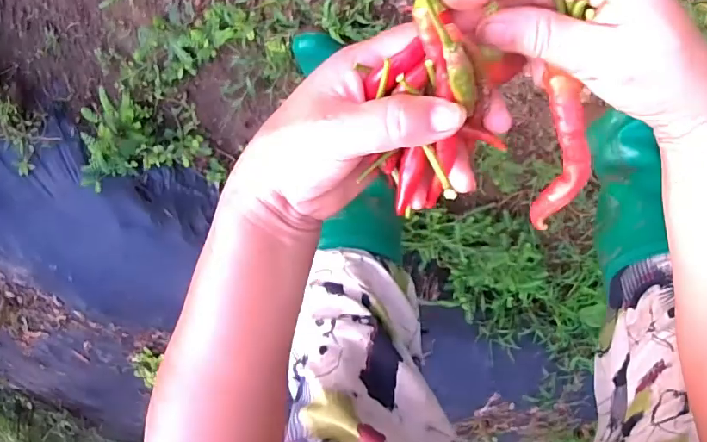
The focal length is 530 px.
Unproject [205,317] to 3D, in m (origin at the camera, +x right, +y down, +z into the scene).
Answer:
(-0.080, 0.049, 0.269)

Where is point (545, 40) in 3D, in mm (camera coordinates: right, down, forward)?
(78, -77, 203)

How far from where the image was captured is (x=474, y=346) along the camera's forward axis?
103.7 centimetres

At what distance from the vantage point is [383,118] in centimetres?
22.4

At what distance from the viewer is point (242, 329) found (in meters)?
0.265

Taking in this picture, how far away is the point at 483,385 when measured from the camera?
3.614ft

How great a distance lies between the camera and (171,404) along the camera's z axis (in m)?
0.272

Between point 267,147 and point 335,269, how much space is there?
12.50 inches

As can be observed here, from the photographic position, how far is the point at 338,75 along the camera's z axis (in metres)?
0.250

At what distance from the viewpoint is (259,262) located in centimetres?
26.8

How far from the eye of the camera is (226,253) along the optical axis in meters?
0.267

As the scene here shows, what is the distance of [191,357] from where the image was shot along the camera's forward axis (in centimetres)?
27.1

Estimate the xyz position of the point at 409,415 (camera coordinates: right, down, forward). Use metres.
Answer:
(0.046, 0.185, 0.481)

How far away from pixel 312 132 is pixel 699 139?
0.178 metres
